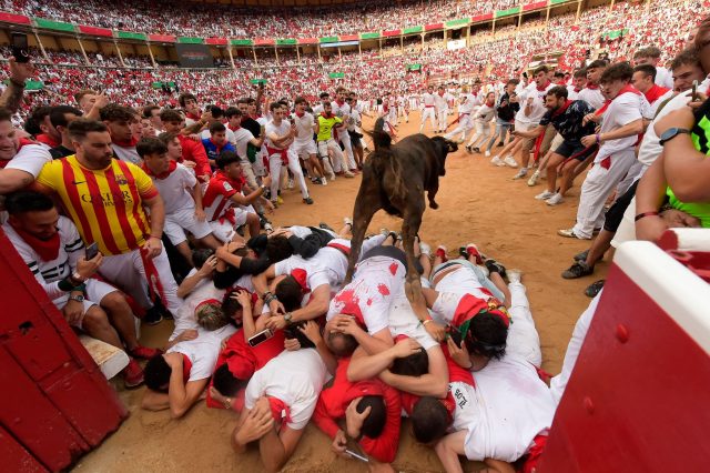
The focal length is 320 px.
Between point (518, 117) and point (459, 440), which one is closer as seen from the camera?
point (459, 440)

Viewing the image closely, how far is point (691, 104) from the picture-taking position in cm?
155

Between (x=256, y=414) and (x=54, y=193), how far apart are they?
2.71 m

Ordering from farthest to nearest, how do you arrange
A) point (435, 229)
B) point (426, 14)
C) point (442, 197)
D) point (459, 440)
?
1. point (426, 14)
2. point (442, 197)
3. point (435, 229)
4. point (459, 440)

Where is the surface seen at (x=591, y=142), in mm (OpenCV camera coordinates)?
(3124, -1236, 4160)

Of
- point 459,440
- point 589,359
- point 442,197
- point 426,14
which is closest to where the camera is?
point 589,359

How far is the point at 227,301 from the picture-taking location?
10.2 feet

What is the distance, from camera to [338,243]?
3.80 m

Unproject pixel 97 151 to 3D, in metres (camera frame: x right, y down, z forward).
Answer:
(-2.37, -0.78, 2.89)

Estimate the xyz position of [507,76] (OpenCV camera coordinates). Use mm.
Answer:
(14393, -15126, 29766)

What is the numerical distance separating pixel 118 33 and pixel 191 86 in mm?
7940

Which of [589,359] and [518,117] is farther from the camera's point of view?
[518,117]

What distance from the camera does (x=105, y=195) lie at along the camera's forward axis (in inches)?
119

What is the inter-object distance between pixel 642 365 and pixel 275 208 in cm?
734

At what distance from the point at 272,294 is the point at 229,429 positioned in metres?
1.13

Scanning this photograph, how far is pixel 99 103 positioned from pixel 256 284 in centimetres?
295

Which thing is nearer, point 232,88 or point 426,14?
point 232,88

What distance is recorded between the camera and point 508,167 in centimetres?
835

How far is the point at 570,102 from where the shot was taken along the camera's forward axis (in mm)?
5621

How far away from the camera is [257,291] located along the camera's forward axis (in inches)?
130

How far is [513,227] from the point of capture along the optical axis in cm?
516

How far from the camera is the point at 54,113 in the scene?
3.64 meters

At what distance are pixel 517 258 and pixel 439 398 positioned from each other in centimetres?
285
